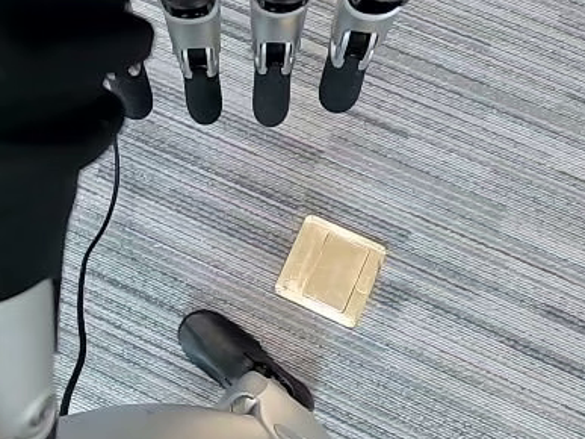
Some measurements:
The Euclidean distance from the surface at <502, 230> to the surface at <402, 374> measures 207 mm.
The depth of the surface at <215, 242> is 561 mm.
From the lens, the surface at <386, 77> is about 611 mm away.
